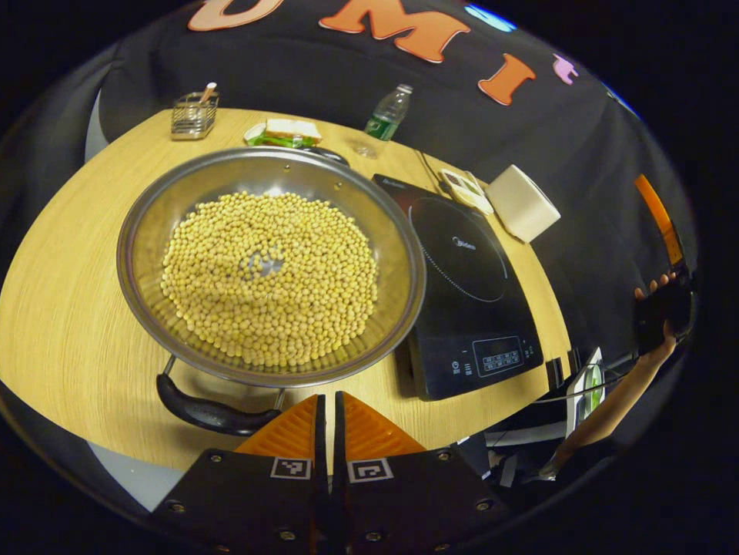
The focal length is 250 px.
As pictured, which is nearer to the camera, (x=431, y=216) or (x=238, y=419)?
(x=238, y=419)

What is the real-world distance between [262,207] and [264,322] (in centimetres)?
13.9

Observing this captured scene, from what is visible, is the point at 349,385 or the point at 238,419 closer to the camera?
the point at 238,419

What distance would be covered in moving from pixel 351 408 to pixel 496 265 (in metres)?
0.31

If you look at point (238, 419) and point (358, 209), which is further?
point (358, 209)

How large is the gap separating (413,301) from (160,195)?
244mm

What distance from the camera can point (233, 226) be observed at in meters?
0.20

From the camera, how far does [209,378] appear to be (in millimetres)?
144

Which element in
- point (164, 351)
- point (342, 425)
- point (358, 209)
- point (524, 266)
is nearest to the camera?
point (342, 425)

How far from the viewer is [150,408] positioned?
10.3 cm

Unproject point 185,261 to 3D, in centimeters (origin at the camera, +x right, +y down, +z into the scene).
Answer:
(-15.3, -1.6, 16.5)

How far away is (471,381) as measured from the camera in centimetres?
20.2

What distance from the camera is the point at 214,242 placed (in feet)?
0.61

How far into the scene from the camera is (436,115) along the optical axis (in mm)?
556

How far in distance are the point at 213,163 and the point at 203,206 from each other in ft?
0.17

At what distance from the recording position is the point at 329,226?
0.833ft

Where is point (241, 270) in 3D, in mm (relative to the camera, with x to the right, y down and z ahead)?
(-109, -8, 190)

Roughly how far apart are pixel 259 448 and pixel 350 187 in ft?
0.88

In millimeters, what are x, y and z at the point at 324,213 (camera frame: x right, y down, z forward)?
(-48, -79, 258)

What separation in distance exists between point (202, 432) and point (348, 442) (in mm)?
127

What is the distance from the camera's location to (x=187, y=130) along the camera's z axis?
0.27 meters

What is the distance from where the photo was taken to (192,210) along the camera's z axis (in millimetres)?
185

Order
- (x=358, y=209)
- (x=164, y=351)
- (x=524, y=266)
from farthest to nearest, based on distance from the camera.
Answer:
(x=524, y=266), (x=358, y=209), (x=164, y=351)
